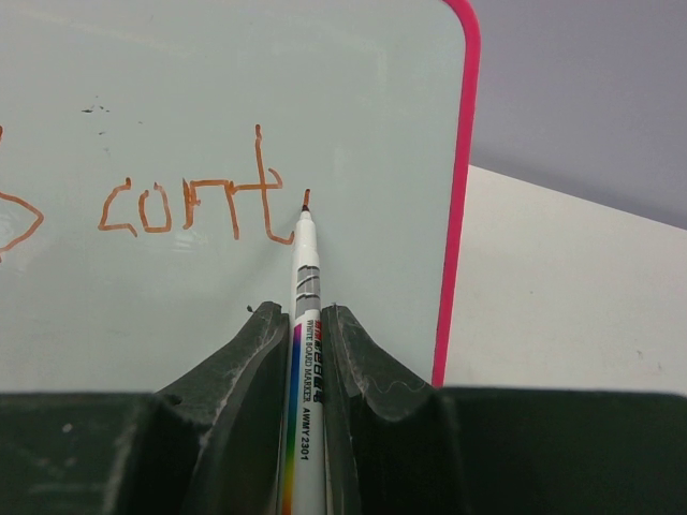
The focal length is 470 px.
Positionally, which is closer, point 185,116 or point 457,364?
point 185,116

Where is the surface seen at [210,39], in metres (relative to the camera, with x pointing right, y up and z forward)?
(-0.050, 0.083, 0.173)

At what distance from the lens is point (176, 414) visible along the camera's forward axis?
1.54 inches

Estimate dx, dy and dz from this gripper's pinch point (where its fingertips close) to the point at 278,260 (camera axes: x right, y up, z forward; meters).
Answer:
(-0.017, 0.017, 0.061)

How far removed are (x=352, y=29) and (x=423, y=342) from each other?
14.5cm

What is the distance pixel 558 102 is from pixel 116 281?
421 millimetres

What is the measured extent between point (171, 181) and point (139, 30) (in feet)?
0.191

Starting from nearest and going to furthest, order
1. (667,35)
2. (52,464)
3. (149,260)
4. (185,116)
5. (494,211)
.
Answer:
(52,464) < (185,116) < (149,260) < (667,35) < (494,211)

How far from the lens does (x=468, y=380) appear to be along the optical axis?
0.375 m

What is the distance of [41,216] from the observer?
0.191m

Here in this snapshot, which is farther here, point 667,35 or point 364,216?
point 667,35

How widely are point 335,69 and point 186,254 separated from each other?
0.101m

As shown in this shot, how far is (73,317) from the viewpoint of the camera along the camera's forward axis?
0.209m

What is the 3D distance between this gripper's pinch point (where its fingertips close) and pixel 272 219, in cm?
6.7

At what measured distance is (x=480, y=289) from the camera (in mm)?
429

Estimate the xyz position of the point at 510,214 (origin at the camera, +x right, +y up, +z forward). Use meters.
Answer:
(0.170, 0.045, 0.488)

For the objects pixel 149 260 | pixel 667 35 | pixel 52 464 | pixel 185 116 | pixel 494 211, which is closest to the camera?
pixel 52 464

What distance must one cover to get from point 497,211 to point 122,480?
0.495m

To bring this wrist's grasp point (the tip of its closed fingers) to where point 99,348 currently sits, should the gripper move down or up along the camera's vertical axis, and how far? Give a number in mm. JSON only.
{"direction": "down", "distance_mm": 26}

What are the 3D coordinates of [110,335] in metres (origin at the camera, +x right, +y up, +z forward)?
(-0.111, -0.037, 0.214)

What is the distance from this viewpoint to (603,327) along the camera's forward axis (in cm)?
41.4

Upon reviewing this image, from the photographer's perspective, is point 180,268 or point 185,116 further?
point 180,268

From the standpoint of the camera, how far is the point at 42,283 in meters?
0.201

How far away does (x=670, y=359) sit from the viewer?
15.75 inches

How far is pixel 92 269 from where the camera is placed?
202mm

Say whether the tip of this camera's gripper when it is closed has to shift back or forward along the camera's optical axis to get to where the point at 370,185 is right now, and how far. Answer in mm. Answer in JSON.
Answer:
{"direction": "forward", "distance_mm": 53}

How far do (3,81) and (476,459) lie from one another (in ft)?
0.699
